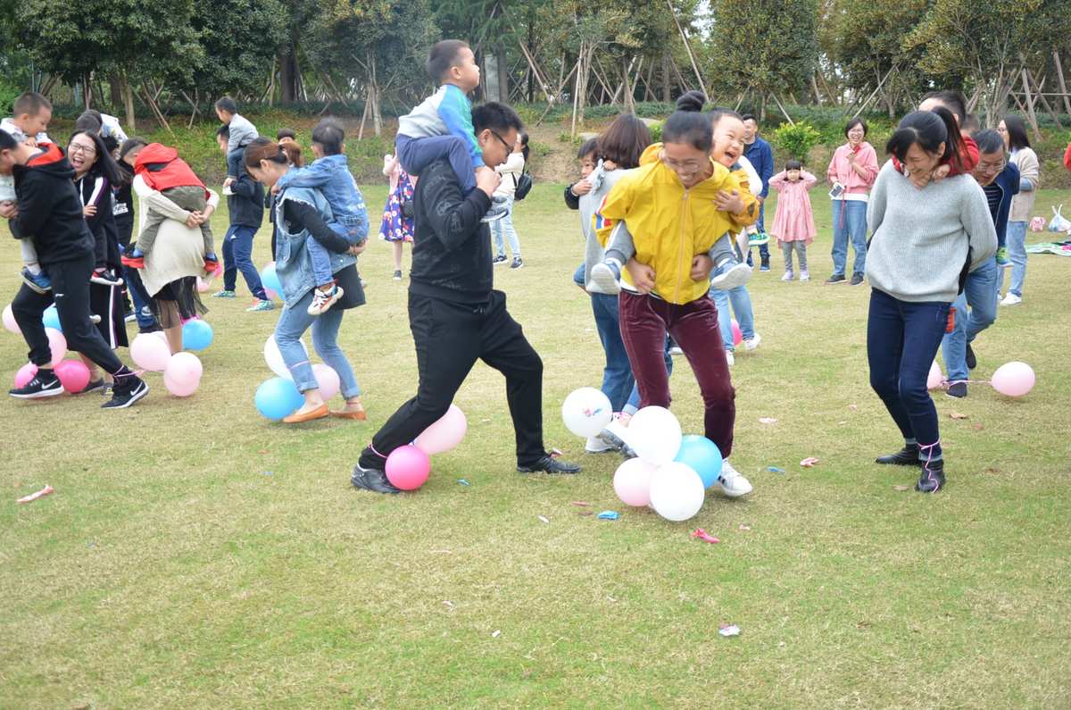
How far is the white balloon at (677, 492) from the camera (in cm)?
432.4
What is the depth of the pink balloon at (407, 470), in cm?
482.8
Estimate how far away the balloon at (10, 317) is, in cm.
793.2
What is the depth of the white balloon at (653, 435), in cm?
441.0
